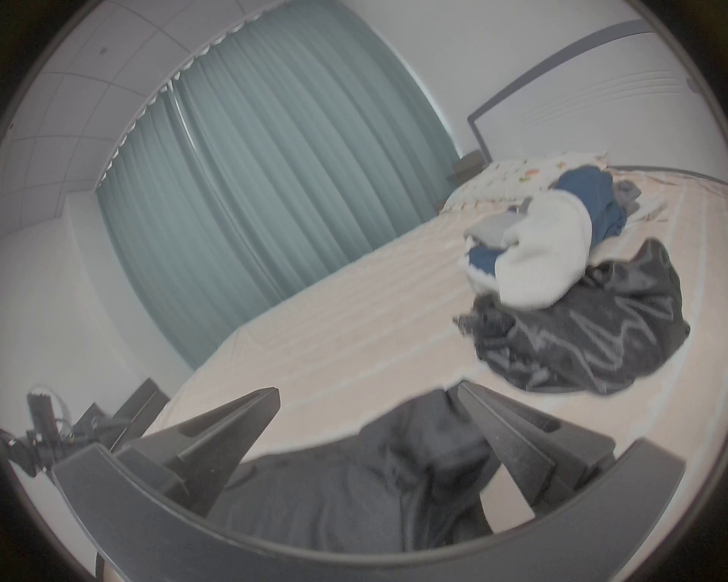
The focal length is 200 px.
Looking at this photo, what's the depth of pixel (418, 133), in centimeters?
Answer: roughly 114.9 centimeters
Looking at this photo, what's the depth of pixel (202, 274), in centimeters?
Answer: roughly 140.2 centimeters
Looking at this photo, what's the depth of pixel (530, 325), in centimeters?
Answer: roughly 13.5 centimeters
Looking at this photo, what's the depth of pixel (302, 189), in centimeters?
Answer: roughly 123.6 centimeters
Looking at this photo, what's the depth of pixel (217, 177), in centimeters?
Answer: roughly 114.5 centimeters
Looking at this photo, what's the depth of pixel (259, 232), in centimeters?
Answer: roughly 132.0 centimeters
